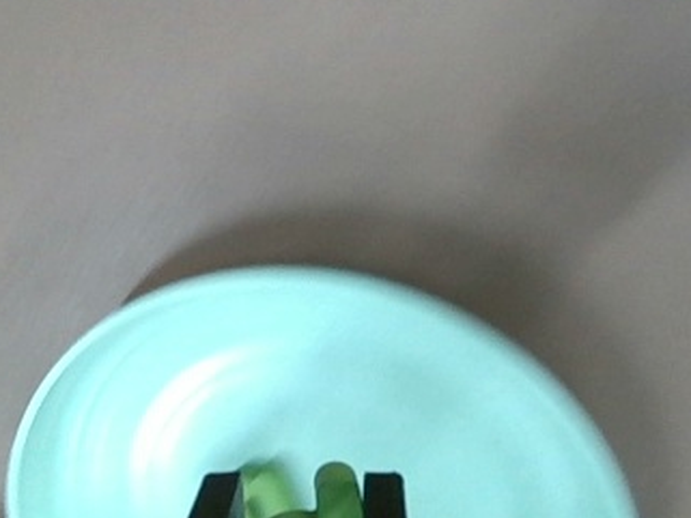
Question: From the camera's point of view, is the surface at 562,334 more than 600 millimeters away? Reply YES or NO.
Answer: NO

Question: Estimate the distance from the camera to the surface at 478,465. [millimeters]
Answer: The estimated depth of the surface at 478,465 from the camera is 264 millimeters.

Question: Is the surface at 470,108 less than 100 millimeters away from where the picture was taken? Reply YES or NO.
Answer: NO

